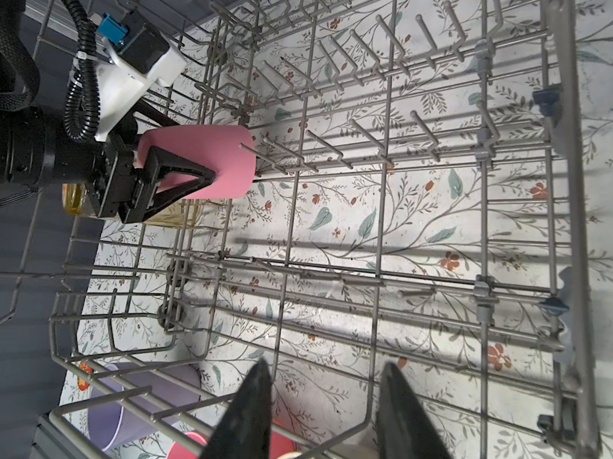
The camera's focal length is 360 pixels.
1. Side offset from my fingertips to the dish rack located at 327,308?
6 mm right
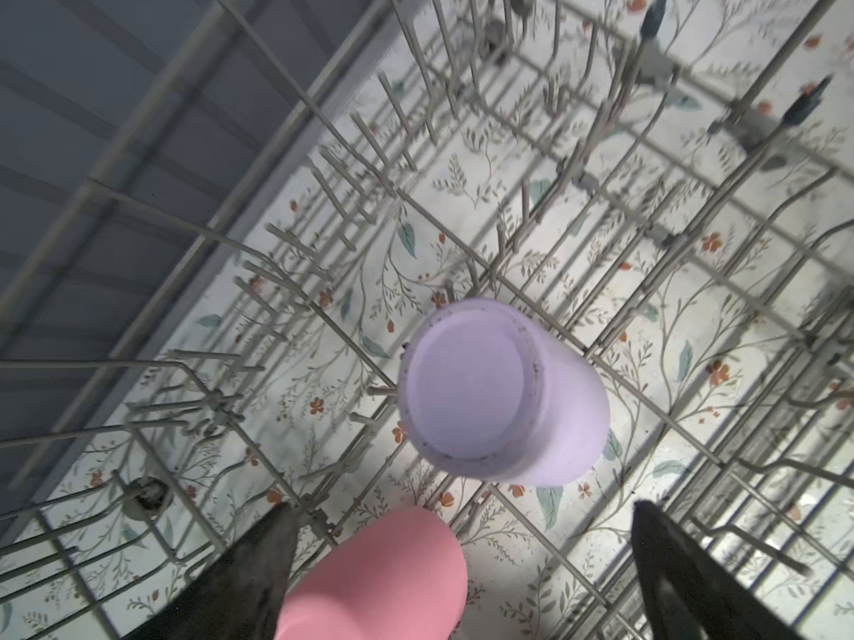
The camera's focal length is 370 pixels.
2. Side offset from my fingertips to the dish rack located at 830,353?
218 mm right
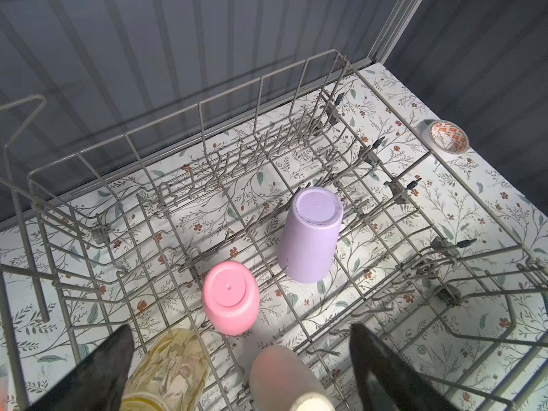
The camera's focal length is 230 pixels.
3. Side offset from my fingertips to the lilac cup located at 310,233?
84 mm right
